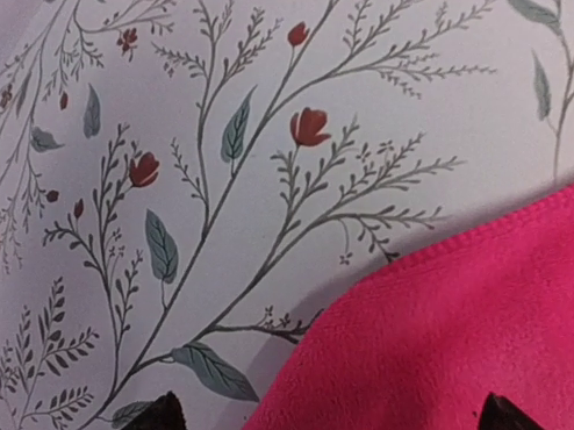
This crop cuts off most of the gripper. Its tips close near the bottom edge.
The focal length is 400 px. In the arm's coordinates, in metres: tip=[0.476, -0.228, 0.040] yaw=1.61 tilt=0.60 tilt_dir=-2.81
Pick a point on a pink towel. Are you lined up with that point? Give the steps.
Pink towel: at (564, 307)
Spot straight below the gripper: (347, 391)
Error right in the picture ≈ 0.071 m
Error up in the picture ≈ 0.025 m
Picture right, in the arm's axes = (cos(yaw), sin(yaw)) = (cos(1.61), sin(1.61)) = (-0.039, 0.999)
Picture up, in the arm's axes = (-sin(yaw), cos(yaw)) = (-0.999, -0.039)
Move = error right · picture right + error up · picture up = 0.071 · (-0.039, 0.999) + 0.025 · (-0.999, -0.039) = (-0.028, 0.070) m
Goal = tip + move = (0.476, -0.228) + (-0.028, 0.070) = (0.448, -0.158) m
Length of the move = √((-0.028)² + 0.070²) = 0.075 m
Lined up (within 0.02 m)? 0.075 ≥ 0.02, so no
